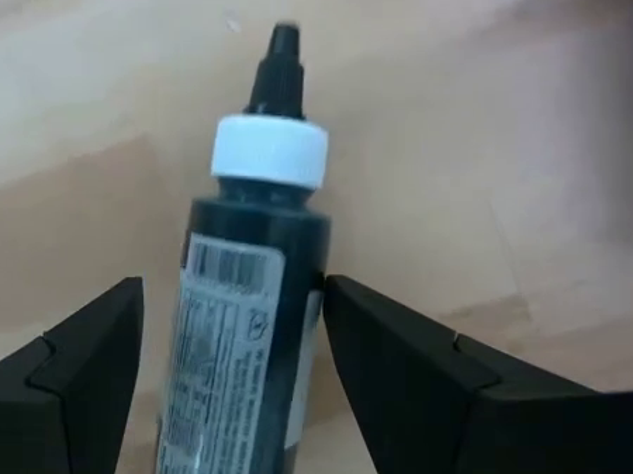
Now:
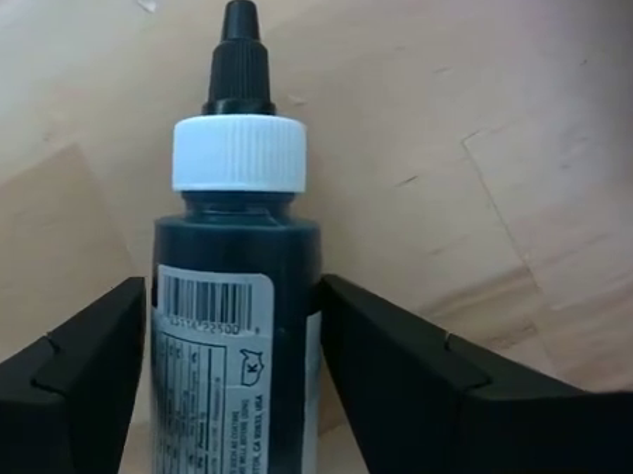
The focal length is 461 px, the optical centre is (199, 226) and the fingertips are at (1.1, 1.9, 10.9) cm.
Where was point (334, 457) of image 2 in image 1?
[331, 437]
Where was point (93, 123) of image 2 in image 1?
[164, 116]
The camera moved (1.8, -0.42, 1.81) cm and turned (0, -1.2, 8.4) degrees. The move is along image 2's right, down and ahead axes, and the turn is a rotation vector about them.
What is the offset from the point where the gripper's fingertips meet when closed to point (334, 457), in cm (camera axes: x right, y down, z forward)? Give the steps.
In image 1: (331, 437)
Lens distortion: small
Corrected for the turn = (331, 437) rotated by (0, 1.2, -8.4) degrees = (371, 416)
Parallax in y = 416 - 457 = -41 px
Pixels from centre = 416 - 226 = 190 px
Depth = (focal length * move down - pixels from centre * move ahead) / parallax = (461 * (-0.42) - 190 * 1.81) / (-41) = (-193.62 - 343.9) / (-41) = -537.52 / (-41) = 13.1 cm
Right of the camera ~ 3.9 cm
Down from the camera ~ 6.7 cm
From the fingertips = (right, down, depth) - fingertips = (3.9, 6.7, 13.1) - (1.1, 1.9, 10.9) = (2.8, 4.8, 2.2) cm
Between the fingers? no
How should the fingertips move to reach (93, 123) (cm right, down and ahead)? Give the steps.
In image 1: (164, 116)
Lens distortion: small
Corrected for the turn = (164, 116) rotated by (0, 1.2, -8.4) degrees = (158, 122)
Parallax in x = 158 - 93 = 65 px
Pixels from centre = 158 - 199 = -41 px
Depth = (focal length * move right - pixels from centre * move ahead) / parallax = (461 * 1.8 - (-41) * 1.81) / 65 = (829.8 - (-74.21)) / 65 = 904.01 / 65 = 13.9 cm
Right of the camera = (x - centre x) * depth / focal length = (93 - 199) * 13.9 / 461 = -3.2 cm
Down from the camera = (y - centre y) * depth / focal length = (123 - 226) * 13.9 / 461 = -3.1 cm
From the fingertips = (right, down, depth) - fingertips = (-3.2, -3.1, 13.9) - (1.1, 1.9, 10.9) = (-4.3, -5.0, 3.0) cm
Between the fingers? no
